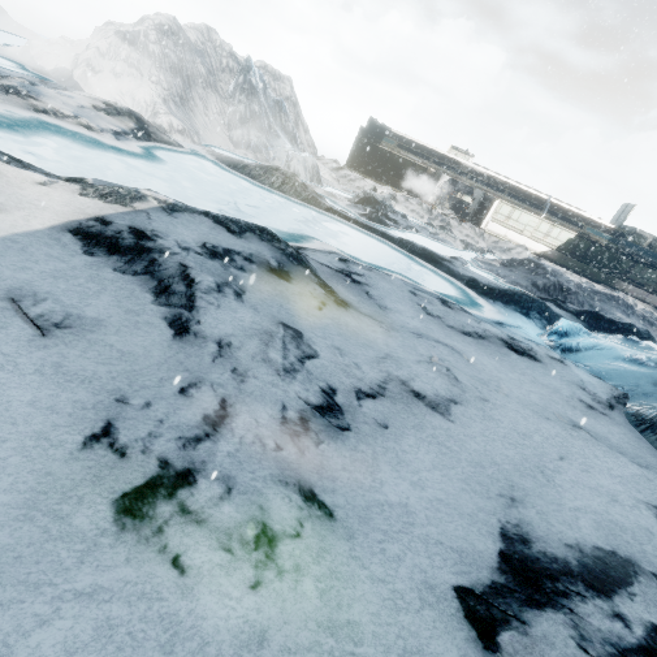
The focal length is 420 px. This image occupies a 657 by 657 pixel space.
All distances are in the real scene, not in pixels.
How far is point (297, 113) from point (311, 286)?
109 ft

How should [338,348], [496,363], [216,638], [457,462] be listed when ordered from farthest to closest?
[496,363]
[338,348]
[457,462]
[216,638]

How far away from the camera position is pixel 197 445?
11.3 feet

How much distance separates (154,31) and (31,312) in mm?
25031

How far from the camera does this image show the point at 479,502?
4.60 m

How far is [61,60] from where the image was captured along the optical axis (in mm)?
23042

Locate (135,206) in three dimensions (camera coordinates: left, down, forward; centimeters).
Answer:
(334, -209, 721)

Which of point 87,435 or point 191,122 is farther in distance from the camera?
point 191,122

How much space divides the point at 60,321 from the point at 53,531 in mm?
2538

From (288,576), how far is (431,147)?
146 feet

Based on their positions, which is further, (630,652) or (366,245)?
(366,245)

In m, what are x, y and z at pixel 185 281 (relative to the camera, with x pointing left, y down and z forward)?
(2.03, -0.64, 5.84)

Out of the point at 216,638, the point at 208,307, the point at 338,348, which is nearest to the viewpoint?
the point at 216,638

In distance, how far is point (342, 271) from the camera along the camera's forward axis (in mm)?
11014

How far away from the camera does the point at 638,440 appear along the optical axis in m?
8.78

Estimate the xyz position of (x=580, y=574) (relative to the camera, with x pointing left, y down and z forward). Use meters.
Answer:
(-2.42, 2.38, 3.96)

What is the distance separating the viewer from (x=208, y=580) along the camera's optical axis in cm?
250

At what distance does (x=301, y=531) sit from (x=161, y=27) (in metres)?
28.6

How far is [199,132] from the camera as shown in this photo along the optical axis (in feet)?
81.3

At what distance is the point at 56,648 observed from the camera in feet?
6.29

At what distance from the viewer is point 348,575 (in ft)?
9.88

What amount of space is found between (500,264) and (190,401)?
25088 millimetres

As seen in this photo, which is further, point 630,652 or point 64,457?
point 630,652
